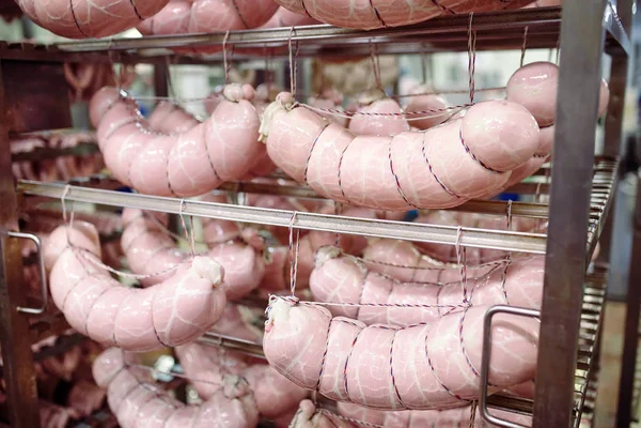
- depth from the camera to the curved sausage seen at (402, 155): 132 cm.
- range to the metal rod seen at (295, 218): 142 cm.
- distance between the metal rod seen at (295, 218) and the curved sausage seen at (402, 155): 21 cm.
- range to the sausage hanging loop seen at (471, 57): 134 cm.
